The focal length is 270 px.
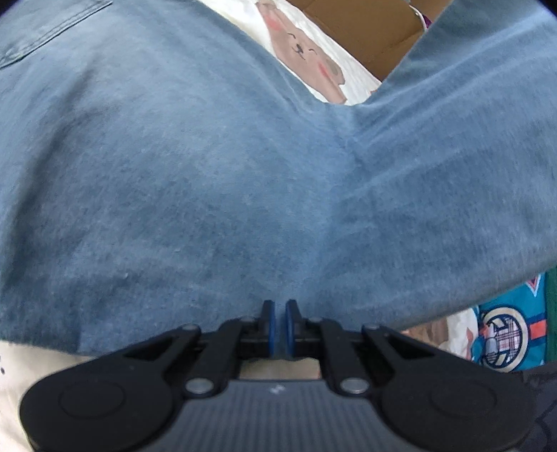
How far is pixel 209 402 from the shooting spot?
0.047 meters

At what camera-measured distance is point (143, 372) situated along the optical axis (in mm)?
54

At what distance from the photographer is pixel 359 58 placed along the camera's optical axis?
53.2 centimetres

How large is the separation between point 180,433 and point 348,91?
1.617 ft

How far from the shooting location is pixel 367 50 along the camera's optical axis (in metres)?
0.510

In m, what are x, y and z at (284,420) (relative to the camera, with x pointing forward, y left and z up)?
(0.043, -0.001, -0.040)

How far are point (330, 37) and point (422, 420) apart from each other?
699 mm

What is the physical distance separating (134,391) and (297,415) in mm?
38

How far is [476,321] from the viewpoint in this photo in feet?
1.905

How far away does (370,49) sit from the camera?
50.6 centimetres

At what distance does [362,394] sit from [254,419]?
0.027 meters

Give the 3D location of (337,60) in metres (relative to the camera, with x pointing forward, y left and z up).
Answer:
(0.447, -0.120, 0.337)

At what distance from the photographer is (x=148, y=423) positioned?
37 mm

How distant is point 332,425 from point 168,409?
0.035 m

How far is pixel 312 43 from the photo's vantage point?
1.300 ft

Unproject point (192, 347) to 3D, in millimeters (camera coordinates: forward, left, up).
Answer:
(76, 28, -39)

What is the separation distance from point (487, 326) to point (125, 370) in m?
0.878

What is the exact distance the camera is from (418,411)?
0.134ft
